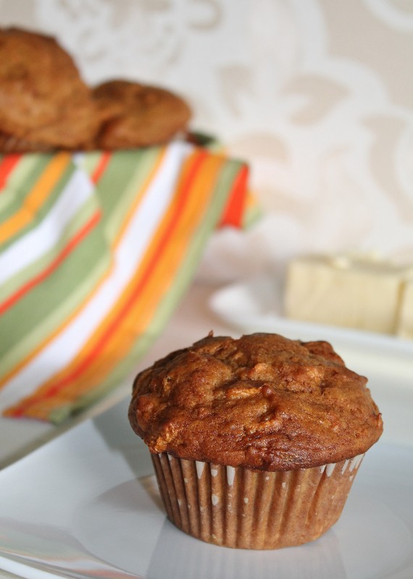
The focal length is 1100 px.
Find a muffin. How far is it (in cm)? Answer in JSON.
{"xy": [255, 438], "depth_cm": 33.2}
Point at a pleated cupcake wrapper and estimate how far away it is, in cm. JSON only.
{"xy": [253, 501], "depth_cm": 34.8}
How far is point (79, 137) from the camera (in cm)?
50.2
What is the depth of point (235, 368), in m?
0.355
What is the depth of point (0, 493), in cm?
35.1
